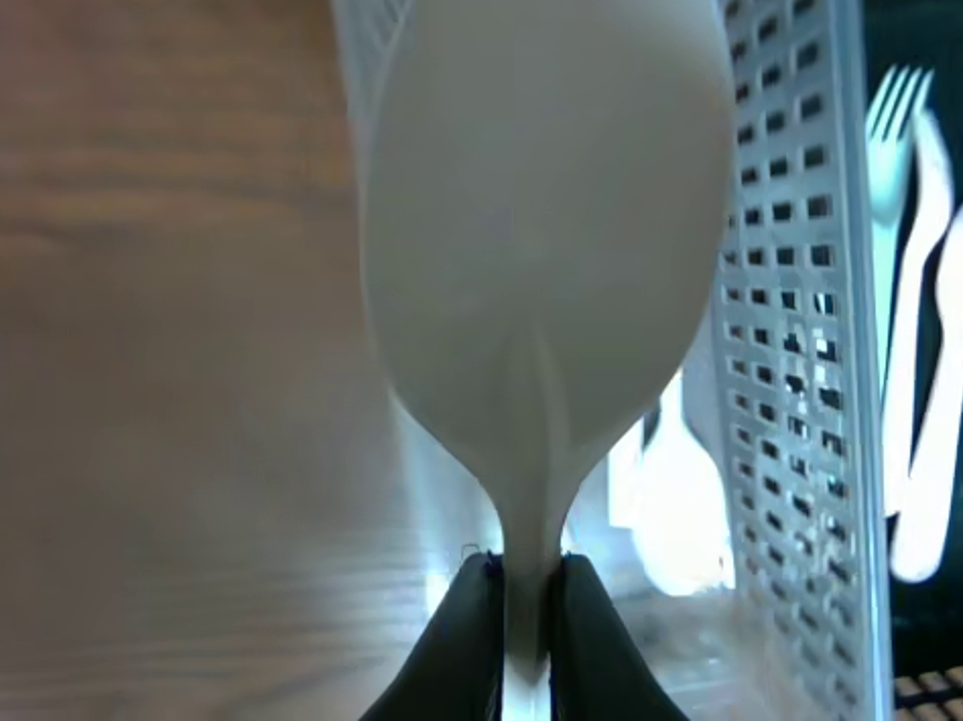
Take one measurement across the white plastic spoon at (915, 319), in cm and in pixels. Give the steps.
True span ≈ 15.5 cm
Opposite edges: (894, 513), (937, 124)
Span in pixels = √((937 − 894)² + (513 − 124)²) = 391 px
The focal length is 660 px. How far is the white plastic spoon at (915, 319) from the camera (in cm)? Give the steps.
Distance from the camera = focal length × true span / span in pixels = 660 × 15.5 / 391 = 26.2 cm
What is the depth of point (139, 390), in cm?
25.0
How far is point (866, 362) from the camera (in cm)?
17.4
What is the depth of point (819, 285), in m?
0.185
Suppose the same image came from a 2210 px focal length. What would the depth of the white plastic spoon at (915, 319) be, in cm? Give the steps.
Distance from the camera = focal length × true span / span in pixels = 2210 × 15.5 / 391 = 87.6 cm
